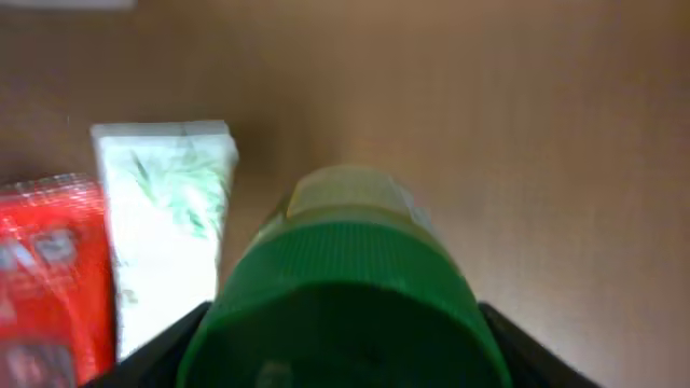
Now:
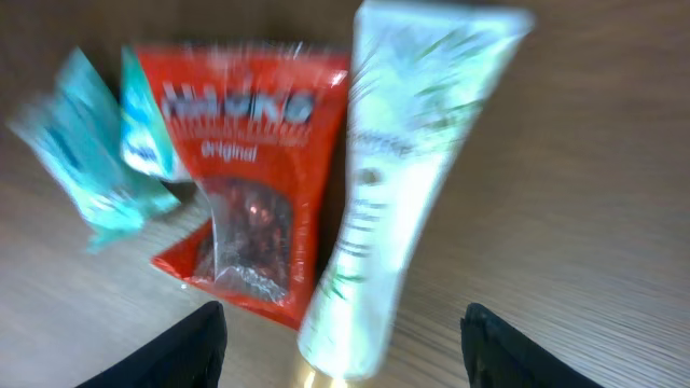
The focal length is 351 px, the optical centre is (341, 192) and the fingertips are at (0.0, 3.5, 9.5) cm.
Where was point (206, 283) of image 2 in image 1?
out of view
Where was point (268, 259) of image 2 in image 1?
out of view
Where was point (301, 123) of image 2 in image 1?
[64, 260]
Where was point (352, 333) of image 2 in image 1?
out of view
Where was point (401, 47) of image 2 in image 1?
[145, 167]
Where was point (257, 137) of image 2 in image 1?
[10, 288]
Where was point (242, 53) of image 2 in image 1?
out of view
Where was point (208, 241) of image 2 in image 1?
out of view
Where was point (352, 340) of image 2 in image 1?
out of view
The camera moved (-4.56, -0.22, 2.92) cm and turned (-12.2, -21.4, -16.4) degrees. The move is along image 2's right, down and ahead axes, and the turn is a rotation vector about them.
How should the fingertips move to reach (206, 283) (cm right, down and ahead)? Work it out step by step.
In image 1: out of view, so can't triangulate
Depth by eye: about 20.9 cm
Right of the camera = (x - centre x) * depth / focal length = (206 - 341) * 20.9 / 351 = -8.0 cm
Down from the camera = (y - centre y) * depth / focal length = (283 - 192) * 20.9 / 351 = 5.4 cm
Offset = (right, down, depth) - fingertips = (-8.0, 5.4, 20.9) - (0.0, 3.5, 9.5) = (-8.0, 1.9, 11.4) cm
Between the fingers? no
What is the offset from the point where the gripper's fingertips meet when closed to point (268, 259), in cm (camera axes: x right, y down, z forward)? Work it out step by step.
In image 1: out of view, so can't triangulate
Depth by eye: about 20.3 cm
Right of the camera = (x - centre x) * depth / focal length = (268 - 341) * 20.3 / 351 = -4.2 cm
Down from the camera = (y - centre y) * depth / focal length = (259 - 192) * 20.3 / 351 = 3.9 cm
Offset = (right, down, depth) - fingertips = (-4.2, 3.9, 20.3) - (0.0, 3.5, 9.5) = (-4.2, 0.4, 10.8) cm
Between the fingers? no
